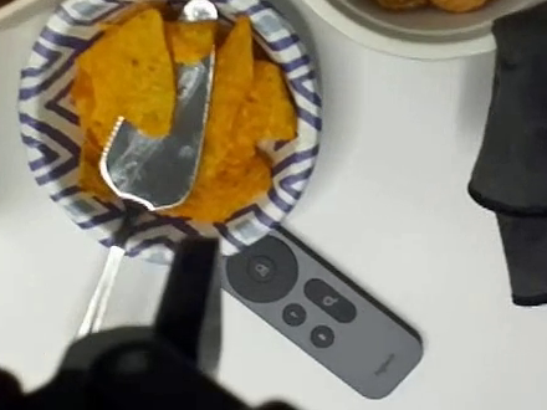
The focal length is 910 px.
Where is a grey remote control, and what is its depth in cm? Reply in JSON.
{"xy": [323, 317], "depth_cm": 49.3}
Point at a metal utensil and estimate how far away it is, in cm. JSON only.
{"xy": [170, 164], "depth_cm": 46.0}
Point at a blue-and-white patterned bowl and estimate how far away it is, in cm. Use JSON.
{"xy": [47, 102], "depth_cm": 45.7}
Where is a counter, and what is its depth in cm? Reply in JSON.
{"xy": [543, 405], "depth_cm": 49.8}
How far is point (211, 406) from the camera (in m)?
0.101
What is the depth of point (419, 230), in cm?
48.0
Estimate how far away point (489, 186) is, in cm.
39.1
